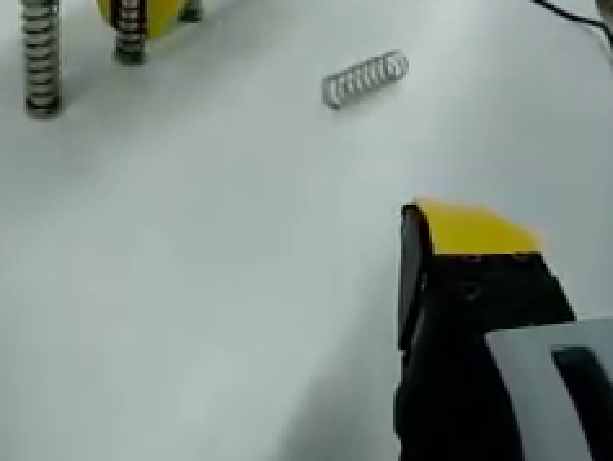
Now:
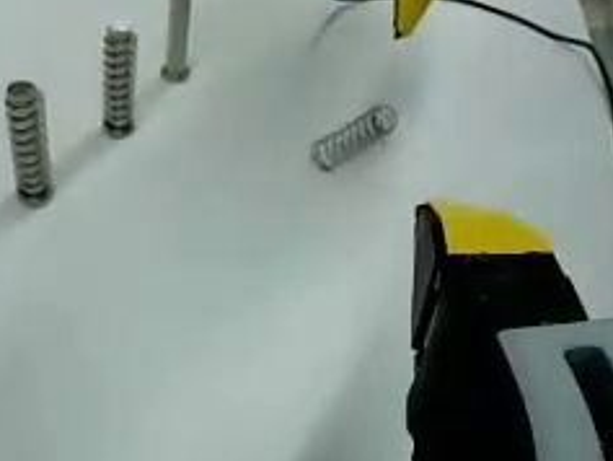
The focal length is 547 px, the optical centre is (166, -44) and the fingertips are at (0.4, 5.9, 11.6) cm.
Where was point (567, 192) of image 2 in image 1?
[576, 162]
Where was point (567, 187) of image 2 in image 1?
[576, 156]
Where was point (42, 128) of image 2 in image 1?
[55, 33]
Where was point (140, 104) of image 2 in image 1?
[153, 35]
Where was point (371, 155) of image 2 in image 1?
[381, 99]
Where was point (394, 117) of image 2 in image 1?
[406, 64]
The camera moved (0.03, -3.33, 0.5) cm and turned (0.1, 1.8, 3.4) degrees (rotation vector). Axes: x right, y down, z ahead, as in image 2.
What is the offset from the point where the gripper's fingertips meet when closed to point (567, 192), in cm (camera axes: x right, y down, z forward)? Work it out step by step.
Same point in image 1: (576, 162)
Lens distortion: too large to triangulate
Depth ≈ 20.1 cm
Right of the camera ≈ 20.2 cm
Down from the camera ≈ 11.9 cm
From the fingertips = (right, down, depth) − fingertips = (20.2, 11.9, 20.1) − (0.4, 5.9, 11.6) = (19.8, 6.0, 8.5) cm
If I closed now, would that point be between the fingertips? no
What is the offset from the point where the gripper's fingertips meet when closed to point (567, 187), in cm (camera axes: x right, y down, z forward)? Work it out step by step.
Same point in image 1: (576, 156)
Lens distortion: too large to triangulate
Depth ≈ 20.3 cm
Right of the camera ≈ 20.3 cm
Down from the camera ≈ 11.7 cm
From the fingertips = (right, down, depth) − fingertips = (20.3, 11.7, 20.3) − (0.4, 5.9, 11.6) = (19.9, 5.8, 8.7) cm
If I closed now, would that point be between the fingertips? no
